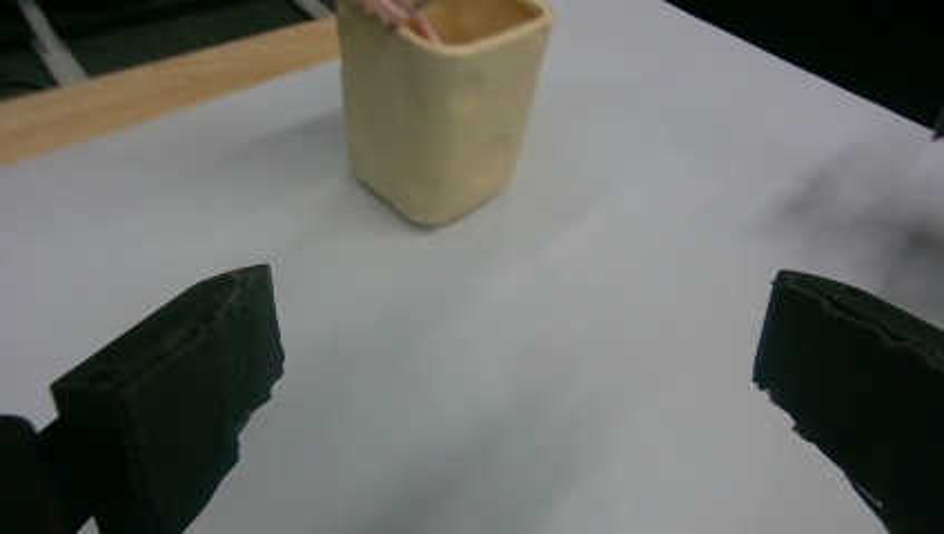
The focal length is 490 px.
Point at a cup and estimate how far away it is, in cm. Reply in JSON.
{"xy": [444, 105], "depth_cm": 21.0}
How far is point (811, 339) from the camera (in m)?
0.07
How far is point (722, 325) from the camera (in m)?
0.27
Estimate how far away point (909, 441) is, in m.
0.06
